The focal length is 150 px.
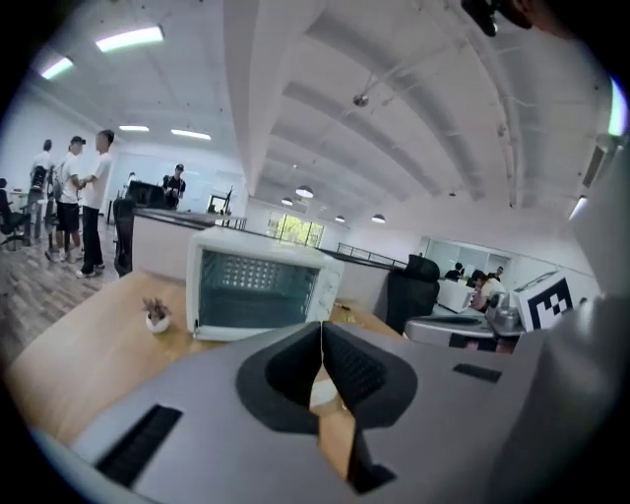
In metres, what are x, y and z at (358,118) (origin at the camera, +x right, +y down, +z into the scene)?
(0.853, -2.794, 2.497)

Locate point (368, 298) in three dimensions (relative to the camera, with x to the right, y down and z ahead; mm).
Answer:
(350, 344, 985)

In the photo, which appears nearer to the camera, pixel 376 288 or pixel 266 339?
pixel 266 339

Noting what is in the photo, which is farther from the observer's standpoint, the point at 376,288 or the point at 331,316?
the point at 376,288

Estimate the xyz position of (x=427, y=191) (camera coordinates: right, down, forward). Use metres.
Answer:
(3.681, -1.975, 4.178)

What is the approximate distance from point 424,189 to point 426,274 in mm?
4706

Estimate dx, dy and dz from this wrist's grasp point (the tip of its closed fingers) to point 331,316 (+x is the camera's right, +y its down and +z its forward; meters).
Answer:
(0.050, 0.255, 0.541)

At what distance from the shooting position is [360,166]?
4.168m

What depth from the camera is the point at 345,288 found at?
2.886 feet

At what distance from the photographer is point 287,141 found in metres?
3.573

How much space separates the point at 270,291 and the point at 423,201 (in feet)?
19.473

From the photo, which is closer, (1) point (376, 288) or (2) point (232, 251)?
(2) point (232, 251)

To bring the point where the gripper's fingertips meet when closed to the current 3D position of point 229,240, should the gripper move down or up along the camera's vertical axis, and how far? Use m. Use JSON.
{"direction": "up", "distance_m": 0.074}

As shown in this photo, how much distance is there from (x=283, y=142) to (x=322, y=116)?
150.8 cm

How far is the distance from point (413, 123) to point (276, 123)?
121.92 inches

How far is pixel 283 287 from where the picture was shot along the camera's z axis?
65.3 cm

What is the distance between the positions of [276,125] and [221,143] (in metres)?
1.745

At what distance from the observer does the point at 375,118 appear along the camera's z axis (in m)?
2.346

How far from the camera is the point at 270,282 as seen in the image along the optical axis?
62.2 centimetres

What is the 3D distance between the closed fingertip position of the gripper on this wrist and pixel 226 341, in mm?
364

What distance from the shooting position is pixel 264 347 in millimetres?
66

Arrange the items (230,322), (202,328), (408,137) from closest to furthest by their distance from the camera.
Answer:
(202,328) → (230,322) → (408,137)

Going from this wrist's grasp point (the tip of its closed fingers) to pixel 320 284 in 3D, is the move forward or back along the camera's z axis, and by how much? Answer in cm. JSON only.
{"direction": "forward", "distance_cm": 33.0}

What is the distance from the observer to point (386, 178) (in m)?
4.409

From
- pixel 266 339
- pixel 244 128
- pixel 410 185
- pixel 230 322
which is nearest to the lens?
pixel 266 339

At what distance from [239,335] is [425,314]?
1.273 m

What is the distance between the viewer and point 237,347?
6.3 cm
